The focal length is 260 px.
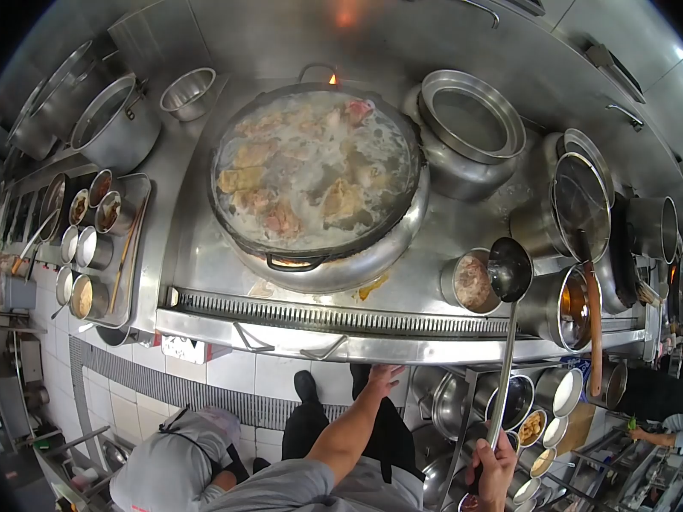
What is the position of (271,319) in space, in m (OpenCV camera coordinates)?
(-0.172, 0.153, 0.615)

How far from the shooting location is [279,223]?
1.497 ft

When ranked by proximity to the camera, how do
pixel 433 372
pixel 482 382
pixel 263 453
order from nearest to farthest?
pixel 482 382
pixel 433 372
pixel 263 453

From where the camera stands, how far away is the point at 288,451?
545mm

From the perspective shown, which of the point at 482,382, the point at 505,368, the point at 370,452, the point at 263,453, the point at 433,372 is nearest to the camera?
the point at 505,368

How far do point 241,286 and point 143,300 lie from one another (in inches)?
10.80

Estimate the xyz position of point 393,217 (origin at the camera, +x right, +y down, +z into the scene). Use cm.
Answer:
(10.0, -7.5, 49.6)

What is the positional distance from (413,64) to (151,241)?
91.8cm

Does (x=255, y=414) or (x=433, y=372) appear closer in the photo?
(x=433, y=372)

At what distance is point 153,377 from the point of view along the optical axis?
1.16m

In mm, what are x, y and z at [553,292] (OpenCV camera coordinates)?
(519, 80, 486)

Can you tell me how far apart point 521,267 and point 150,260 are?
0.90 metres

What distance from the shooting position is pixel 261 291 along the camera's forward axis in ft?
2.04

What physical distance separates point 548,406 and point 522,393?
178 millimetres

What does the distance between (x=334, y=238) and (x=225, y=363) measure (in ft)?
3.73

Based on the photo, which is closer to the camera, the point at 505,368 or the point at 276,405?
the point at 505,368

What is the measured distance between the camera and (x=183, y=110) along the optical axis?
607mm

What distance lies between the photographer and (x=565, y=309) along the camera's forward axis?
53.0cm

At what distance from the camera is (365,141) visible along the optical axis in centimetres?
52.3

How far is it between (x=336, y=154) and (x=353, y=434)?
542 millimetres

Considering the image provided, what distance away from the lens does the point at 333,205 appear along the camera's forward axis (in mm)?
480

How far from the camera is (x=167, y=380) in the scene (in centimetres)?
117.1
